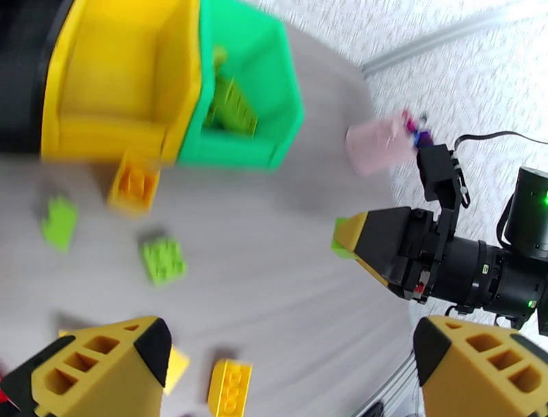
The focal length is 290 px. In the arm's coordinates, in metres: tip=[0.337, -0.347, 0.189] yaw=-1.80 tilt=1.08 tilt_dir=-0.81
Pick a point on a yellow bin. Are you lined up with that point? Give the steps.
Yellow bin: pixel (124, 80)
Spot straight below the gripper: (133, 311)
Gap right in the picture ≈ -0.058 m
Gap up in the picture ≈ 0.203 m
Picture right, in the arm's axes = (cos(yaw), sin(yaw)) = (cos(-1.80), sin(-1.80)) = (-0.227, -0.974)
Picture up, in the arm's axes = (-sin(yaw), cos(yaw)) = (0.974, -0.227)
Move = gap right × picture right + gap up × picture up = -0.058 × (-0.227, -0.974) + 0.203 × (0.974, -0.227) = (0.211, 0.010) m
New position = tip + move = (0.337, -0.347) + (0.211, 0.010) = (0.548, -0.337) m
Distance to move = √(0.211² + 0.010²) = 0.211 m
Lined up (within 0.02 m)? 0.211 ≥ 0.02, so no
